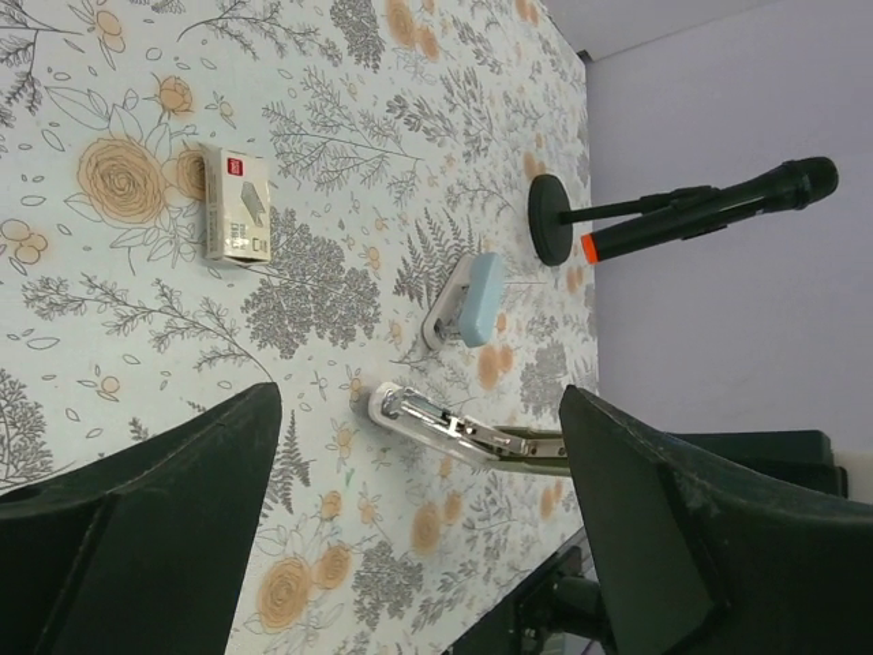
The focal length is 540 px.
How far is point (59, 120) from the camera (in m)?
0.22
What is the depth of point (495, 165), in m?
0.57
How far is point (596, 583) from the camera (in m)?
0.62
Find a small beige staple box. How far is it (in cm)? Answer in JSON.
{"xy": [238, 180], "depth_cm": 27.3}
